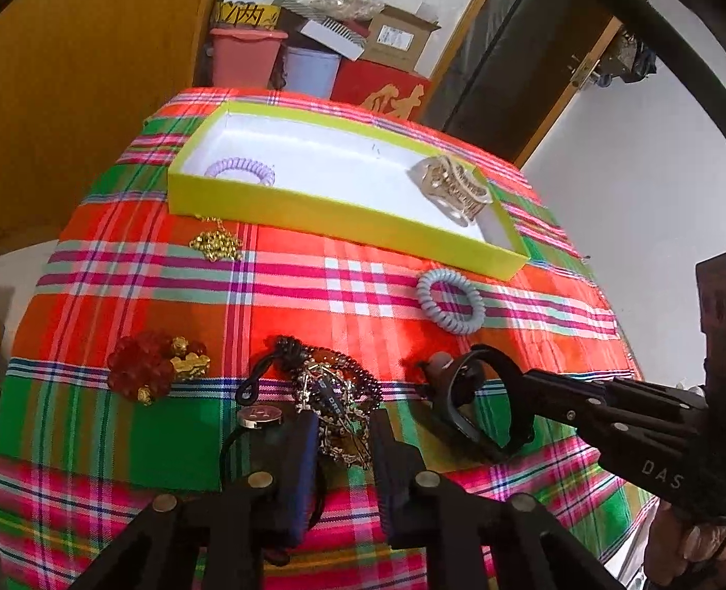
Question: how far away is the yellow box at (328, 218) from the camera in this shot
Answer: around 200 millimeters

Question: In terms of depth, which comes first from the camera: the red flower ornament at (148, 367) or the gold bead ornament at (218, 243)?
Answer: the red flower ornament

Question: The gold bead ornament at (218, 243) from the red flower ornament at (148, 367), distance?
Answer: around 94 millimeters

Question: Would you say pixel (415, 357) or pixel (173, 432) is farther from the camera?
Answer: pixel (415, 357)

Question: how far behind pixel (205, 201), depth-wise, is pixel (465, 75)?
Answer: around 1267 millimeters

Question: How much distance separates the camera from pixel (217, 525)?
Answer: around 52 millimeters

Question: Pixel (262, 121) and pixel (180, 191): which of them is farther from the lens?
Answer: pixel (262, 121)

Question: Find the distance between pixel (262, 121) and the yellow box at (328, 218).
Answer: around 161 millimeters

